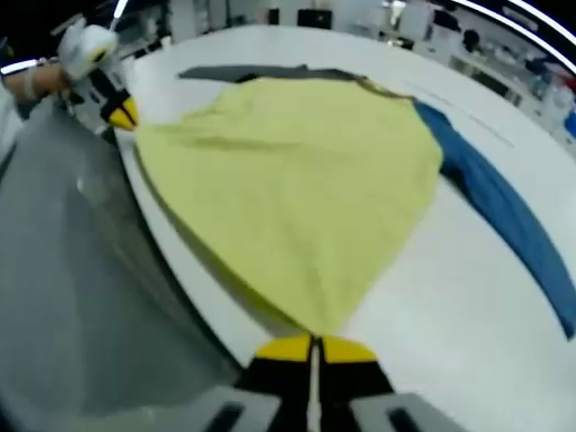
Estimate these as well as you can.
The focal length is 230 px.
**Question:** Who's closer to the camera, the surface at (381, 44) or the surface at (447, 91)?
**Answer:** The surface at (447, 91).

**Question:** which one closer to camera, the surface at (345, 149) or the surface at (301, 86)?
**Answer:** The closer one is the surface at (345, 149).

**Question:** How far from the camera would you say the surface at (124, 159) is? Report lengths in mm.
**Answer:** About 264 mm.

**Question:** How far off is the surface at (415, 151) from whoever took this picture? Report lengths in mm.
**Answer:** Approximately 242 mm.

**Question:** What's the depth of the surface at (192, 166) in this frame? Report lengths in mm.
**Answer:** Its depth is about 238 mm.

